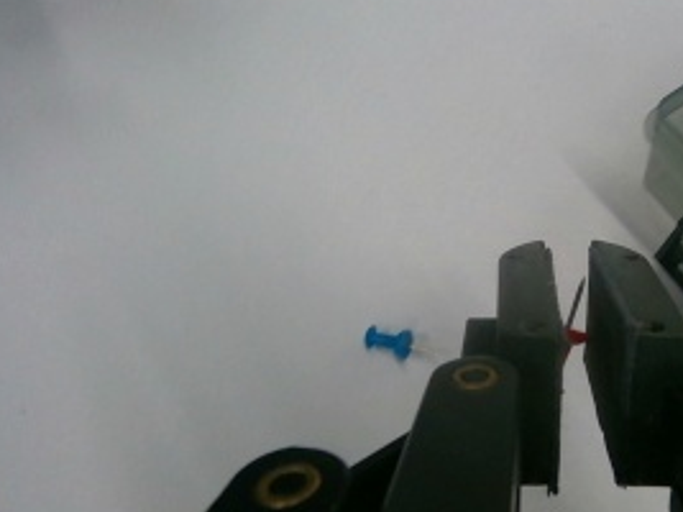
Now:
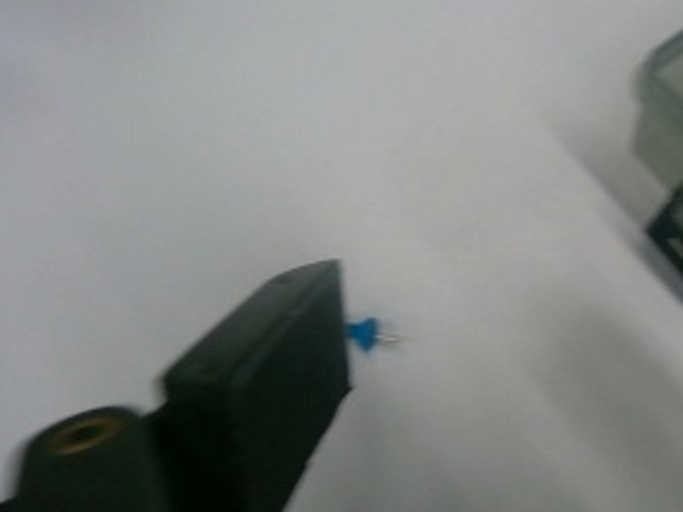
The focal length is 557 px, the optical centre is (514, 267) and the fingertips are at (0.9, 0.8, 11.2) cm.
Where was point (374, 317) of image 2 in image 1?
[410, 329]
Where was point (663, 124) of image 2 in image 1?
[673, 162]
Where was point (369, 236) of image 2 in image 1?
[407, 258]
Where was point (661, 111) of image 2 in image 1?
[670, 151]
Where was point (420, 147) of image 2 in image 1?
[454, 179]
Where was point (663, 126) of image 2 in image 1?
[673, 165]
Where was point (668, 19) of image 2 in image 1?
[679, 71]
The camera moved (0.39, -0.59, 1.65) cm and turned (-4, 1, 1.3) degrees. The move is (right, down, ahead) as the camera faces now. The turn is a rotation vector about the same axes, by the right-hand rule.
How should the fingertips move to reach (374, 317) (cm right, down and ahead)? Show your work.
Same point in image 1: (410, 329)
Lens distortion: small
With the camera's turn undone = (410, 329) rotated by (4, -1, -1.3) degrees = (401, 292)
Shift in x = 401 - 374 = 27 px
Pixels from centre = 401 - 514 = -113 px
Depth = (focal length * move right - pixels from centre * move ahead) / shift = (557 * 0.39 - (-113) * 1.65) / 27 = (217.23 - (-186.45)) / 27 = 403.68 / 27 = 15.0 cm
Right of the camera = (x - centre x) * depth / focal length = (374 - 514) * 15.0 / 557 = -3.8 cm
Down from the camera = (y - centre y) * depth / focal length = (317 - 267) * 15.0 / 557 = 1.3 cm
Offset = (right, down, depth) - fingertips = (-3.8, 1.3, 15.0) - (0.9, 0.8, 11.2) = (-4.7, 0.5, 3.8) cm
Between the fingers? no
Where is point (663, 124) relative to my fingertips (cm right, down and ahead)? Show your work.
Same point in image 1: (673, 162)
Lens distortion: small
With the camera's turn undone = (673, 162) rotated by (4, -1, -1.3) degrees = (662, 118)
Shift in y = 118 - 124 = -6 px, too small to triangulate
Depth by eye: about 12.8 cm
Right of the camera = (x - centre x) * depth / focal length = (663 - 514) * 12.8 / 557 = 3.4 cm
Down from the camera = (y - centre y) * depth / focal length = (124 - 267) * 12.8 / 557 = -3.3 cm
Offset = (right, down, depth) - fingertips = (3.4, -3.3, 12.8) - (0.9, 0.8, 11.2) = (2.5, -4.1, 1.6) cm
Between the fingers? no
